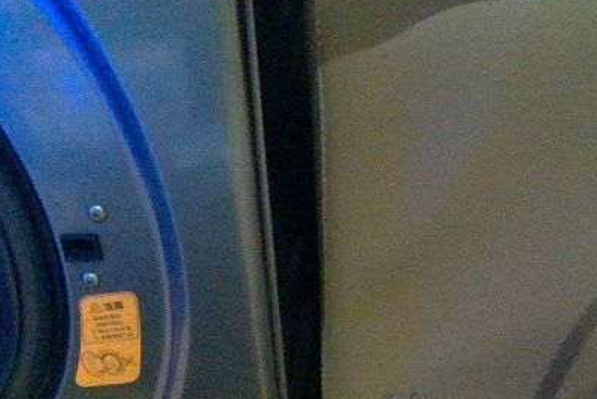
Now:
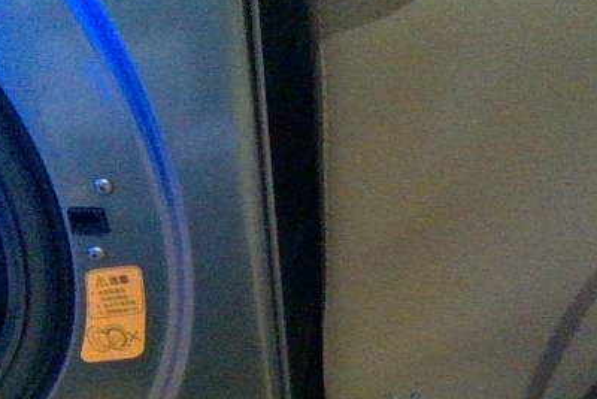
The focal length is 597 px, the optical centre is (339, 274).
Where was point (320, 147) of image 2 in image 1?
[317, 169]
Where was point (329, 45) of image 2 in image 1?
[326, 68]
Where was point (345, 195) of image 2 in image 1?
[343, 218]
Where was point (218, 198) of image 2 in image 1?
[213, 223]
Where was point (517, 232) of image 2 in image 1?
[518, 256]
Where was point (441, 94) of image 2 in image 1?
[441, 118]
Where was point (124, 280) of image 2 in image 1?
[119, 305]
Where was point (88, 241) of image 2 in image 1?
[82, 268]
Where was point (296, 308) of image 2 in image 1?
[293, 329]
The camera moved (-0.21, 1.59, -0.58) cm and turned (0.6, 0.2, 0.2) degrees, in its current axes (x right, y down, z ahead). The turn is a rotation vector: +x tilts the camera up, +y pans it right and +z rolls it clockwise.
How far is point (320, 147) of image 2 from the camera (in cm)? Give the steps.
Same point in image 1: (317, 169)
Lens distortion: small
Corrected for the turn = (317, 169) rotated by (-0.6, -0.2, -0.2) degrees = (315, 176)
Disparity in y = 176 - 147 = 29 px
Pixels from centre = 176 - 274 = -98 px
Depth = (focal length * move down - pixels from centre * move ahead) / disparity = (597 * 1.59 - (-98) * (-0.58)) / 29 = (949.23 - 56.84) / 29 = 892.39 / 29 = 30.8 cm
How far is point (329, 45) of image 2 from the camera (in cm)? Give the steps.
Same point in image 1: (326, 68)
Lens distortion: small
Corrected for the turn = (326, 68) rotated by (-0.6, -0.2, -0.2) degrees = (323, 75)
Disparity in y = 75 - 45 = 30 px
Pixels from centre = 75 - 274 = -199 px
Depth = (focal length * move down - pixels from centre * move ahead) / disparity = (597 * 1.59 - (-199) * (-0.58)) / 30 = (949.23 - 115.42) / 30 = 833.81 / 30 = 27.8 cm
